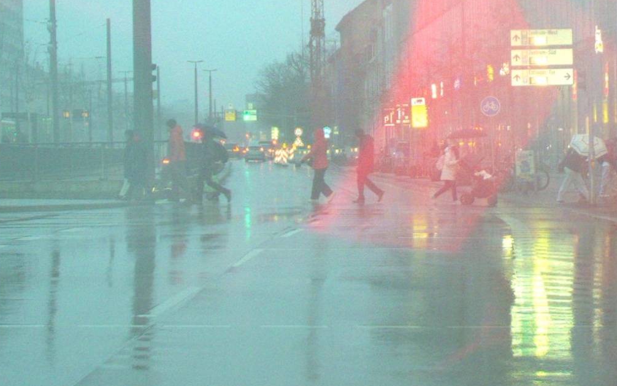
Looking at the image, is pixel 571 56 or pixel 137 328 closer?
pixel 137 328

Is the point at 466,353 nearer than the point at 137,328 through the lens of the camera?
No

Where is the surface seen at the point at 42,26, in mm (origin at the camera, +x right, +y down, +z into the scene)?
(-5397, -3354, 42688)

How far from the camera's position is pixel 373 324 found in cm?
6011

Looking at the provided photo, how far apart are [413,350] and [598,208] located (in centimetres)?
663

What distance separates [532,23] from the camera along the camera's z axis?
2550 inches

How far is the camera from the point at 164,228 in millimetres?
48183

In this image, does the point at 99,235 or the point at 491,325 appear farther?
the point at 491,325

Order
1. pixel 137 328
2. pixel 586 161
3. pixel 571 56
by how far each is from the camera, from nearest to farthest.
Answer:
pixel 137 328 < pixel 586 161 < pixel 571 56

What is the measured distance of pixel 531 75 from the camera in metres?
59.6

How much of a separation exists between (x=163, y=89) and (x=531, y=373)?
16.3 meters

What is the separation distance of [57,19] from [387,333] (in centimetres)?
2035

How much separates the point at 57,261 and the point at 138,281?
168 centimetres

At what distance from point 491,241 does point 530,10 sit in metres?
8.85

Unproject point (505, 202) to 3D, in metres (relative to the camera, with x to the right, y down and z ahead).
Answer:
(5.62, 0.27, 59.87)

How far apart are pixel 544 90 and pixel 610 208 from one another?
150 inches

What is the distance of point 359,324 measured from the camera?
2368 inches

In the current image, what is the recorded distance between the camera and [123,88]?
42892mm

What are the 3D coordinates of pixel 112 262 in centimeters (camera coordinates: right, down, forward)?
(-398, 140, 4289)

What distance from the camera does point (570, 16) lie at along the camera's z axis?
59432 mm

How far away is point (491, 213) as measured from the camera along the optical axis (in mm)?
59903

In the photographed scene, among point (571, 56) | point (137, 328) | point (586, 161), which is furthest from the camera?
point (571, 56)

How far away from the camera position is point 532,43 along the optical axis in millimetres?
59582
